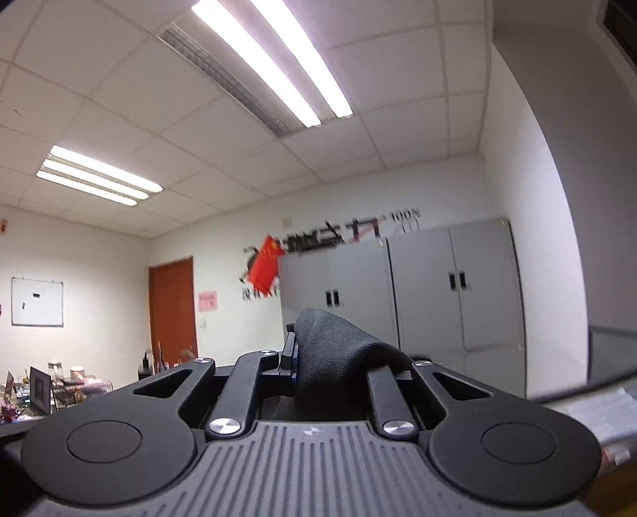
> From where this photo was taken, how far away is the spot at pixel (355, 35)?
Maybe 4.9 feet.
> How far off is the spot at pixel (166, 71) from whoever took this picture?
It's about 5.2 feet away.
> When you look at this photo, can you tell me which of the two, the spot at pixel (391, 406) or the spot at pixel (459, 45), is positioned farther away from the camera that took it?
Farther: the spot at pixel (459, 45)
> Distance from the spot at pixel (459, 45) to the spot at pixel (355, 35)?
2.5 feet
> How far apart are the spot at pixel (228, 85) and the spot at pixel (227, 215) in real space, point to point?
~7.6 feet
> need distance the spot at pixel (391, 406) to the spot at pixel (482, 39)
About 7.9 feet, straight-line.
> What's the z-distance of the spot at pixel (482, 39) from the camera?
4.5 feet from the camera.
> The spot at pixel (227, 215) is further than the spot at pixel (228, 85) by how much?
Something like 7.2 feet.
